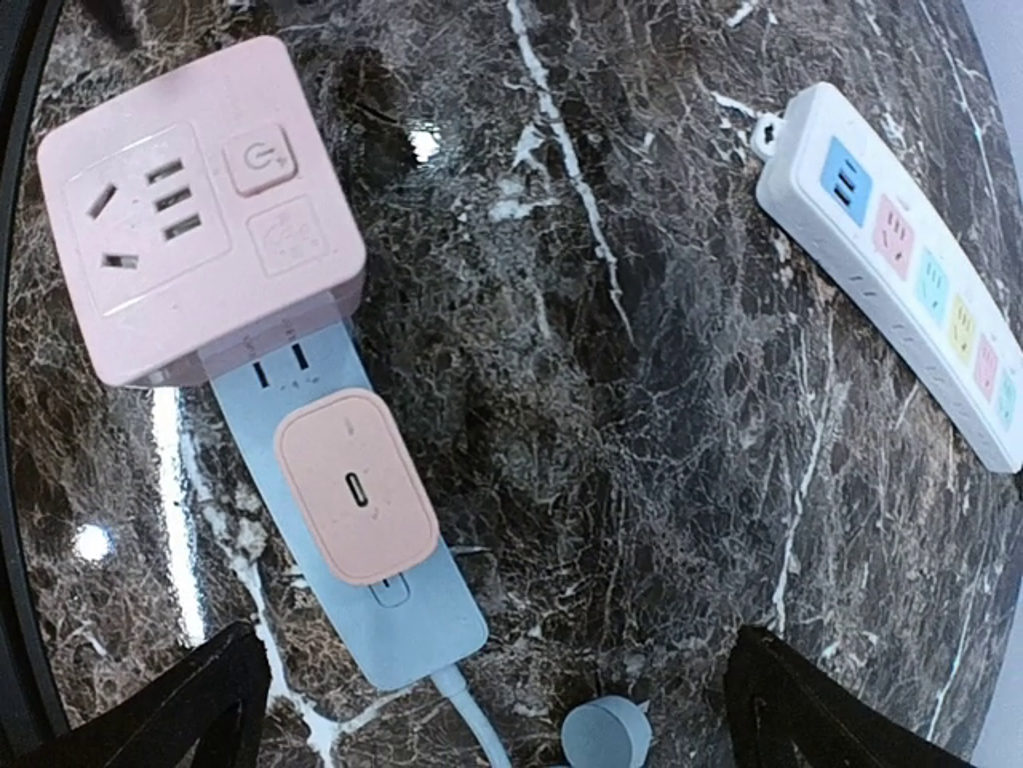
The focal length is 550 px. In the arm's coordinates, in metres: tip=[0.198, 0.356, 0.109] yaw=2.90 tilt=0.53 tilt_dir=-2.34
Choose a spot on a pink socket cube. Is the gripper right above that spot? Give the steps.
Pink socket cube: at (211, 247)
Going straight down, the gripper lands at: (433, 558)
Gap right in the picture ≈ -0.052 m
Gap up in the picture ≈ 0.078 m
Picture right, in the arm's axes = (cos(yaw), sin(yaw)) = (cos(2.90), sin(2.90)) = (-0.971, 0.239)
Picture up, in the arm's axes = (-sin(yaw), cos(yaw)) = (-0.239, -0.971)
Move = gap right × picture right + gap up × picture up = -0.052 × (-0.971, 0.239) + 0.078 × (-0.239, -0.971) = (0.032, -0.088) m
Target = tip + move = (0.198, 0.356) + (0.032, -0.088) = (0.230, 0.268) m
Distance to move = √(0.032² + (-0.088)²) = 0.094 m
Lined up (within 0.02 m)? 0.094 ≥ 0.02, so no
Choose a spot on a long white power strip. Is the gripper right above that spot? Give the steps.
Long white power strip: at (836, 188)
Going straight down, the gripper lands at: (433, 558)
Gap right in the picture ≈ 0.180 m
Gap up in the picture ≈ 0.141 m
Picture right, in the arm's axes = (cos(yaw), sin(yaw)) = (cos(2.90), sin(2.90)) = (-0.971, 0.239)
Picture up, in the arm's axes = (-sin(yaw), cos(yaw)) = (-0.239, -0.971)
Move = gap right × picture right + gap up × picture up = 0.180 × (-0.971, 0.239) + 0.141 × (-0.239, -0.971) = (-0.208, -0.094) m
Target = tip + move = (0.198, 0.356) + (-0.208, -0.094) = (-0.010, 0.262) m
Distance to move = √((-0.208)² + (-0.094)²) = 0.228 m
Lined up (within 0.02 m)? 0.228 ≥ 0.02, so no
